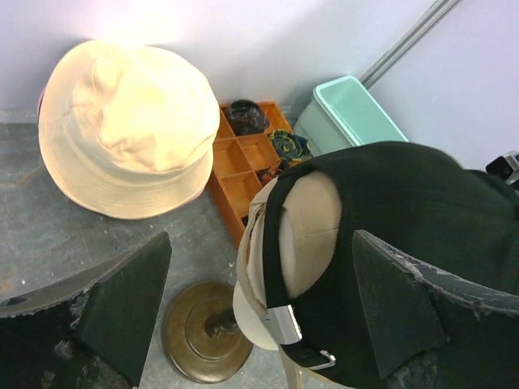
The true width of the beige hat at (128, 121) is 23.1 centimetres.
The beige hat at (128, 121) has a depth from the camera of 33.8 centimetres.
